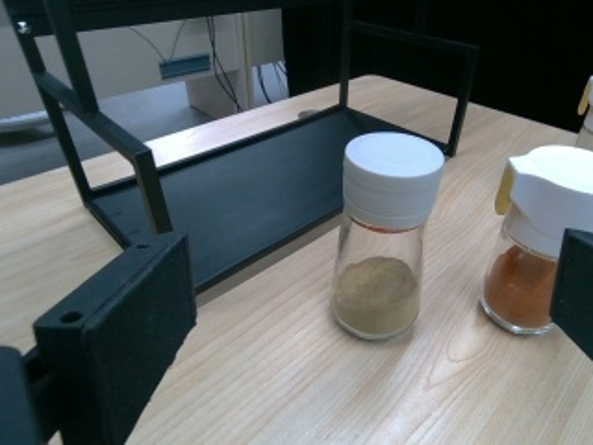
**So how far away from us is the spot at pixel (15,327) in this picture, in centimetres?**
33.4

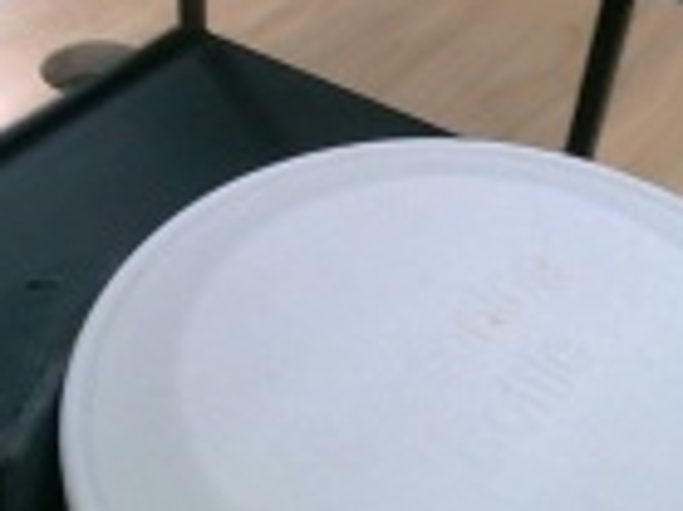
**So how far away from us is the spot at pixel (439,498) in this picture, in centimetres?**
7.0

